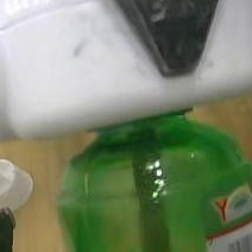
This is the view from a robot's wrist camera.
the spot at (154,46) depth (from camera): 6.7 cm.
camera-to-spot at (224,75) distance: 7.7 cm.
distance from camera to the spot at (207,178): 8.0 cm.
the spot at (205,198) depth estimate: 8.0 cm.
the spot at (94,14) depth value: 6.7 cm.
